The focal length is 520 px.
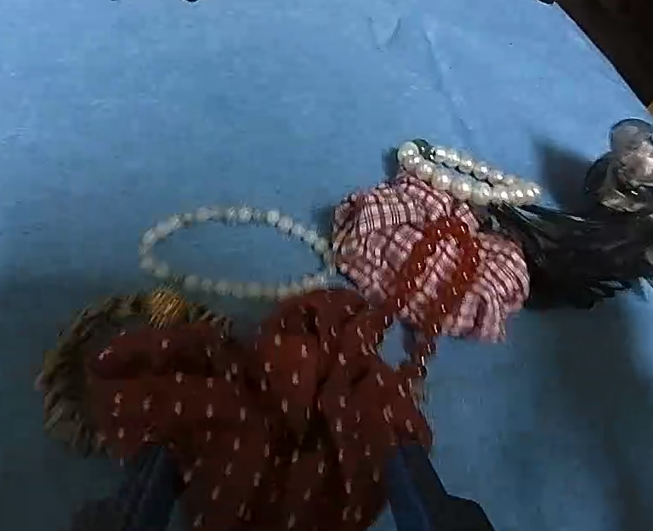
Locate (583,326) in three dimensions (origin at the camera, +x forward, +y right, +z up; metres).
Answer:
(0.244, 0.132, -0.028)

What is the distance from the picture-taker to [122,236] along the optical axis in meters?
0.179

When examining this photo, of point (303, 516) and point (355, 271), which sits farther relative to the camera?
point (355, 271)

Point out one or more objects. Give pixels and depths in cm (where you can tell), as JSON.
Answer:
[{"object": "black-and-silver hair clip", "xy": [603, 236], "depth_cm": 23.6}, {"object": "dark red dotted scrunchie", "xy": [263, 406], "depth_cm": 12.7}, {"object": "red checked scrunchie", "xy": [375, 235], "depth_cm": 19.2}, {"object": "white bead bracelet", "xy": [233, 254]}, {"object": "pearl bracelet", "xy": [468, 175]}, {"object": "leopard scrunchie", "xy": [71, 364], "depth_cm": 14.2}]

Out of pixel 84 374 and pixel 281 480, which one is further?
pixel 84 374

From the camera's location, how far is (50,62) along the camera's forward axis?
0.213m

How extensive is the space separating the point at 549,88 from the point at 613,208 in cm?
16.9

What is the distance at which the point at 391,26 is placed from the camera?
33.9 centimetres

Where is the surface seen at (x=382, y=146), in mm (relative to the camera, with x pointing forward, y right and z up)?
(257, 28, 60)

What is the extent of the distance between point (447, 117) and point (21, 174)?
229mm

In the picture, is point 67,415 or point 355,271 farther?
point 355,271

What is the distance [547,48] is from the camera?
439 mm

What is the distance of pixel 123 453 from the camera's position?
0.121 m

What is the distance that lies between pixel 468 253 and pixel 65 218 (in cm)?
15.3

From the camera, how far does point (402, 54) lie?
1.052ft

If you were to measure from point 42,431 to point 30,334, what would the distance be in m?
0.033

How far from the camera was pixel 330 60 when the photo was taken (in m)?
0.286

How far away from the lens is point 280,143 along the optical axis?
0.232 meters
